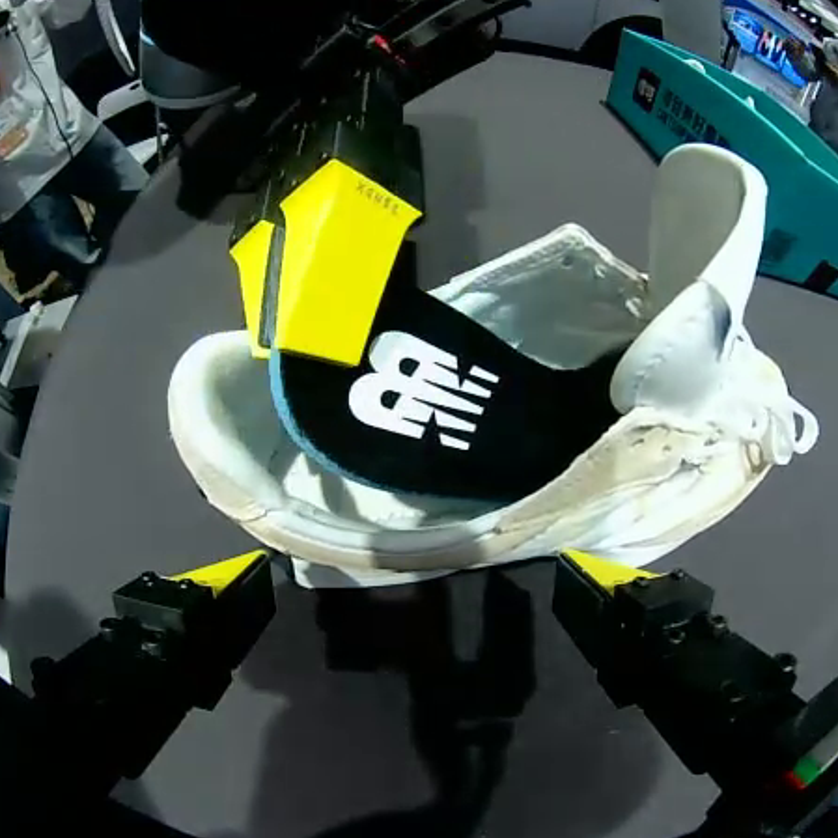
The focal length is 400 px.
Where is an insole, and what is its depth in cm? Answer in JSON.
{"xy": [445, 415], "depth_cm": 10.7}
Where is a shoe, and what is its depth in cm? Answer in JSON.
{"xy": [706, 405], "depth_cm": 8.3}
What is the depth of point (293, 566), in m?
0.168
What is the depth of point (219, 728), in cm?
13.8
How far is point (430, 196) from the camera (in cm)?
28.3
